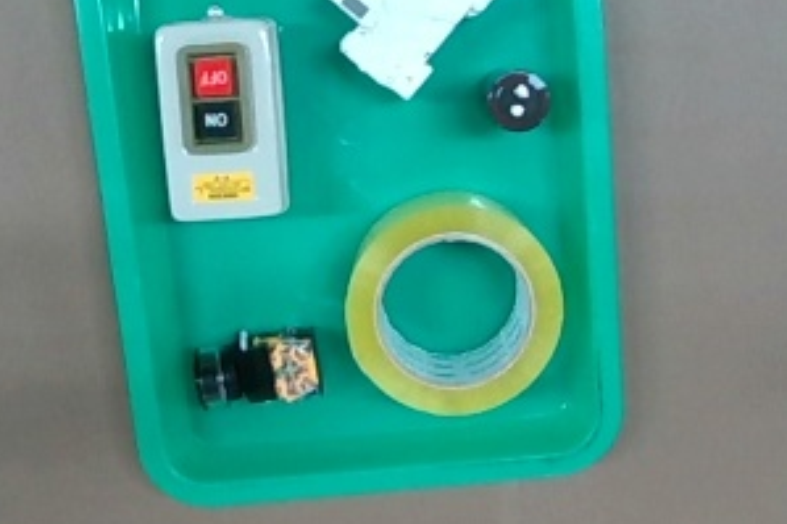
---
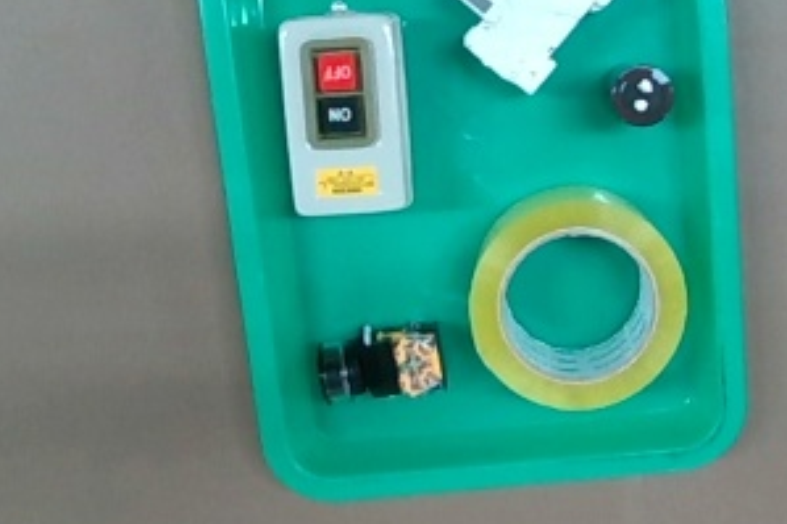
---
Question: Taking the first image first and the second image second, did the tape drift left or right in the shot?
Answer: Right

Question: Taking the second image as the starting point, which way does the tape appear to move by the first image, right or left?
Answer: Left

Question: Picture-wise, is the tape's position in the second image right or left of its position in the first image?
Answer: Right

